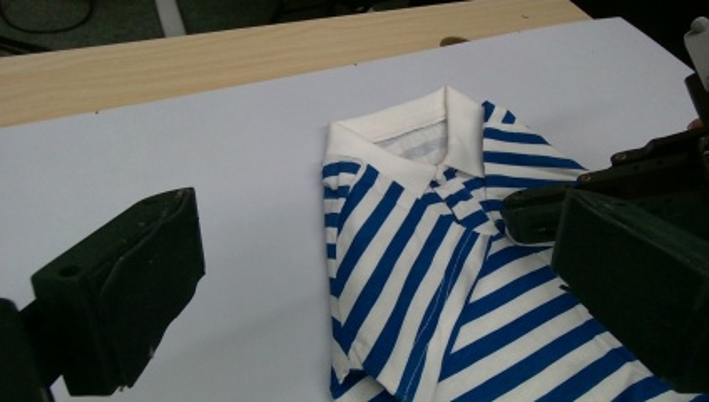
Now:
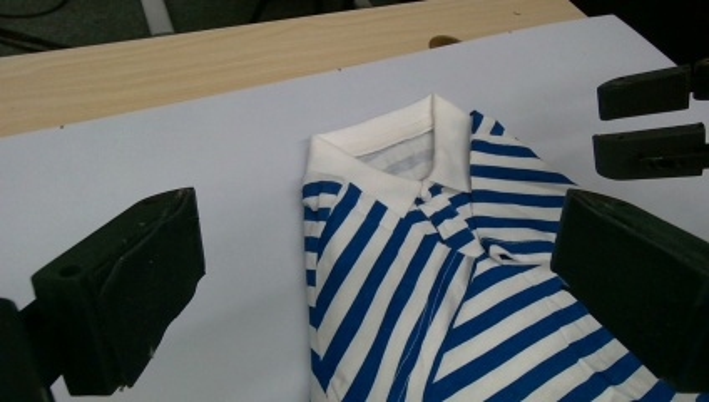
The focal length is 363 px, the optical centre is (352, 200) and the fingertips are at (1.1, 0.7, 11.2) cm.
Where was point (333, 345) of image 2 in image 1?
[354, 312]
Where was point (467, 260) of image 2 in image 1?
[482, 238]
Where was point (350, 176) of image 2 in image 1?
[368, 159]
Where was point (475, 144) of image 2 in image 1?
[488, 132]
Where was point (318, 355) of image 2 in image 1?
[339, 322]
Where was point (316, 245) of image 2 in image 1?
[336, 220]
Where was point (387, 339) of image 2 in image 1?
[406, 308]
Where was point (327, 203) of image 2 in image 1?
[347, 182]
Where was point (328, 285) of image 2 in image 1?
[348, 257]
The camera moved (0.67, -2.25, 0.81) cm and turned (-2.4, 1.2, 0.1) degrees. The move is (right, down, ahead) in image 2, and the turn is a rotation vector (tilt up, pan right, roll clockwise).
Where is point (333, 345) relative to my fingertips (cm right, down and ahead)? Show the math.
Same point in image 1: (354, 312)
Lens distortion: small
Corrected for the turn = (354, 312) rotated by (2.4, -1.2, -0.1) degrees = (347, 296)
Shift in y = 296 - 345 = -49 px
Pixels from centre = 296 - 200 = 96 px
Depth = (focal length * move down - pixels from centre * move ahead) / shift = (363 * (-2.25) - 96 * 0.81) / (-49) = (-816.75 - 77.76) / (-49) = -894.51 / (-49) = 18.3 cm
Right of the camera = (x - centre x) * depth / focal length = (333 - 352) * 18.3 / 363 = -1.0 cm
Down from the camera = (y - centre y) * depth / focal length = (345 - 200) * 18.3 / 363 = 7.3 cm
From the fingertips = (right, down, depth) - fingertips = (-1.0, 7.3, 18.3) - (1.1, 0.7, 11.2) = (-2.1, 6.6, 7.1) cm
If I closed now, would that point be between the fingertips? no
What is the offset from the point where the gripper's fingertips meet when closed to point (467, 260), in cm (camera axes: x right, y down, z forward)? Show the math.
Same point in image 1: (482, 238)
Lens distortion: small
Corrected for the turn = (482, 238) rotated by (2.4, -1.2, -0.1) degrees = (473, 222)
Shift in y = 222 - 260 = -38 px
Pixels from centre = 222 - 200 = 22 px
Depth = (focal length * move down - pixels from centre * move ahead) / shift = (363 * (-2.25) - 22 * 0.81) / (-38) = (-816.75 - 17.82) / (-38) = -834.57 / (-38) = 22.0 cm
Right of the camera = (x - centre x) * depth / focal length = (467 - 352) * 22.0 / 363 = 7.0 cm
Down from the camera = (y - centre y) * depth / focal length = (260 - 200) * 22.0 / 363 = 3.6 cm
From the fingertips = (right, down, depth) - fingertips = (7.0, 3.6, 22.0) - (1.1, 0.7, 11.2) = (5.9, 2.9, 10.8) cm
If I closed now, would that point be between the fingertips? no
